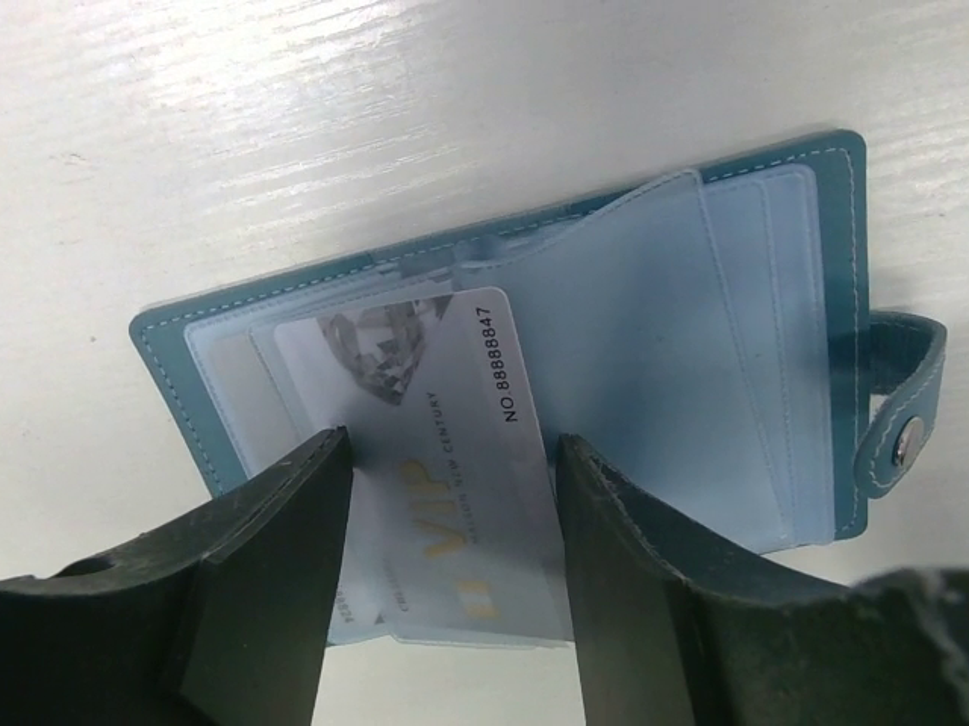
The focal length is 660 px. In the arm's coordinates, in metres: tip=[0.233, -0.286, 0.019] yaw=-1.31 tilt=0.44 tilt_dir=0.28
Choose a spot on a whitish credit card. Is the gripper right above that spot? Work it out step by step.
Whitish credit card: at (408, 371)
Where the gripper would land: (456, 439)
Offset right in the image ≈ -0.011 m
Offset up in the image ≈ 0.017 m
Image right, in the arm's axes = (cos(yaw), sin(yaw)) = (cos(-1.31), sin(-1.31)) = (0.258, -0.966)
Image up, in the arm's axes = (-sin(yaw), cos(yaw)) = (0.966, 0.258)
Move = offset right × image right + offset up × image up = -0.011 × (0.258, -0.966) + 0.017 × (0.966, 0.258) = (0.014, 0.015) m
Target = tip + move = (0.233, -0.286) + (0.014, 0.015) = (0.247, -0.271) m
Distance to move = √(0.014² + 0.015²) = 0.021 m
Lined up (within 0.02 m)? 0.021 ≥ 0.02, so no
